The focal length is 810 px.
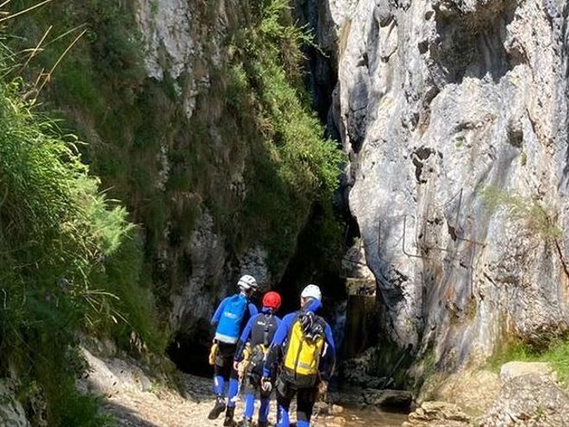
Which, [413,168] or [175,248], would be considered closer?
[175,248]

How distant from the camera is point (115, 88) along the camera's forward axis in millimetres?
13806

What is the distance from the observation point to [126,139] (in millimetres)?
13713

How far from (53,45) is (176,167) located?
15.7 feet

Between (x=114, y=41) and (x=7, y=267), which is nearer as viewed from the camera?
(x=7, y=267)

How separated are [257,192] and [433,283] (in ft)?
16.4

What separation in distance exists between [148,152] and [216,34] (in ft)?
16.1

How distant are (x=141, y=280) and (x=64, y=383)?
722 centimetres

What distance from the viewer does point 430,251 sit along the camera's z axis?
67.8 ft

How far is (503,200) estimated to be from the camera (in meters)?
16.6

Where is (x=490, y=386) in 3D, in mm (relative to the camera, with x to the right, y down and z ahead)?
(3680, 3089, 14253)

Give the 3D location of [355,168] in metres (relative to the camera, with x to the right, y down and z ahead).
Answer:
(2.43, -1.53, 27.42)

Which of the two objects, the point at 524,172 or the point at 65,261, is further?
the point at 524,172

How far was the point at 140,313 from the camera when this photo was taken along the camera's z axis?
1089 centimetres

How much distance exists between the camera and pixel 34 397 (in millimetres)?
4916

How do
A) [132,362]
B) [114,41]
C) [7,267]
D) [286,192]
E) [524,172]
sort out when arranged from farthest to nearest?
[286,192]
[524,172]
[114,41]
[132,362]
[7,267]

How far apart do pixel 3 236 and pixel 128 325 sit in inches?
214

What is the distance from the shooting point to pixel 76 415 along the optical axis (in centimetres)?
552

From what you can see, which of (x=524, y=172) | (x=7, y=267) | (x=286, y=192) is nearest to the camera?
(x=7, y=267)

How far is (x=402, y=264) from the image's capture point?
22.7 metres

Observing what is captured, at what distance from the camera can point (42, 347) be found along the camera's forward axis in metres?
5.27

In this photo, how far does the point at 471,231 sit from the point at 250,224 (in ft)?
17.3

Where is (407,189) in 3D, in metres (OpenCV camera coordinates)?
(3.54, -0.70, 23.11)
